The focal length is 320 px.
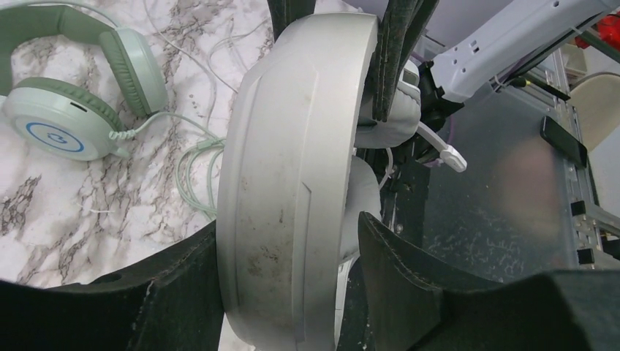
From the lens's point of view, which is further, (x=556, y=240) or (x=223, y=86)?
(x=556, y=240)

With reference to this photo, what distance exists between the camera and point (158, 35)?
48.1 cm

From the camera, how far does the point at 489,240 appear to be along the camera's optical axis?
1.884 ft

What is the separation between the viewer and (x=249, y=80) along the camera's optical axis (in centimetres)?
11.5

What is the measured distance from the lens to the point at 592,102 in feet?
2.776

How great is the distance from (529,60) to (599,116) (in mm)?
401

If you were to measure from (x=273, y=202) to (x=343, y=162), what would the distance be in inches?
0.99

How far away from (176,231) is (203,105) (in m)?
0.190

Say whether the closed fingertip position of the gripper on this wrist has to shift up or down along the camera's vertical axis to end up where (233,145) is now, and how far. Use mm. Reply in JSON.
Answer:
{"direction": "up", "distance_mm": 30}

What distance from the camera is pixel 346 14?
0.128m

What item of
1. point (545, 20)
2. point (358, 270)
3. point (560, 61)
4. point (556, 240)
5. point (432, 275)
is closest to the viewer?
point (432, 275)

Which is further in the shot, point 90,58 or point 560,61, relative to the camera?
point 560,61

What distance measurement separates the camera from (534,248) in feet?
2.004

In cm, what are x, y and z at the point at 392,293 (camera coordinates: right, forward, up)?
(2.1, 8.3, -3.0)

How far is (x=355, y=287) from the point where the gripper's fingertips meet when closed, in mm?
339

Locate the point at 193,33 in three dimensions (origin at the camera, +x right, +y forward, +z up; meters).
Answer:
(-0.193, 0.506, 0.235)

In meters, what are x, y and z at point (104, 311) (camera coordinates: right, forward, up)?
(-0.033, 0.050, -0.021)

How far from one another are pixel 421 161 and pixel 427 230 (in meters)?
0.128

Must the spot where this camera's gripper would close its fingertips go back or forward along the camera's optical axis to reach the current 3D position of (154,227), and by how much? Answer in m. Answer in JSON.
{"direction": "forward", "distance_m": 0.237}

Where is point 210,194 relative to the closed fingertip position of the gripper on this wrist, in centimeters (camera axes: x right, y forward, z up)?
(-13.1, 27.5, -0.2)

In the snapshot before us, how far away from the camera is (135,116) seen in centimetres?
42.4

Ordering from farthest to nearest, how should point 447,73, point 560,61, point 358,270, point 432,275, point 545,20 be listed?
point 560,61 → point 358,270 → point 447,73 → point 545,20 → point 432,275

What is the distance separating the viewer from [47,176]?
36.3cm

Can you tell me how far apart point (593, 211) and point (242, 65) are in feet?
2.600

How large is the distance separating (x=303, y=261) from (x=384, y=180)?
0.439 metres

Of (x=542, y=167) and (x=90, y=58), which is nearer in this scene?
(x=90, y=58)

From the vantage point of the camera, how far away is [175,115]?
441 mm
